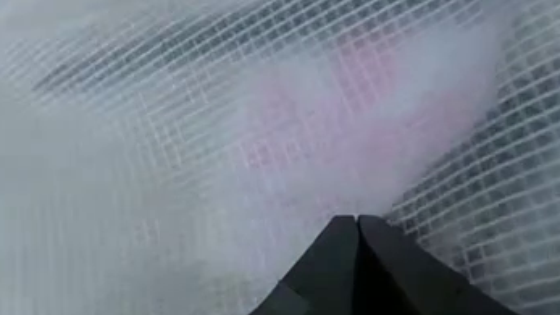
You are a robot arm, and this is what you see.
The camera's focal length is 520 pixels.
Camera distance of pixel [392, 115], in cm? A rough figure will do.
around 13 cm

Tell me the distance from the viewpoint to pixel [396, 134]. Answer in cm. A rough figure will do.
around 13 cm

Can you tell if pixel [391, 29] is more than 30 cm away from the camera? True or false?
false

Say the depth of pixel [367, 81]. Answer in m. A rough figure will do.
around 0.13 m

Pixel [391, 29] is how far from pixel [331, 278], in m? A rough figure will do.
around 0.08 m

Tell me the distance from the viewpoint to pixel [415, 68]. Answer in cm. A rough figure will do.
around 13 cm

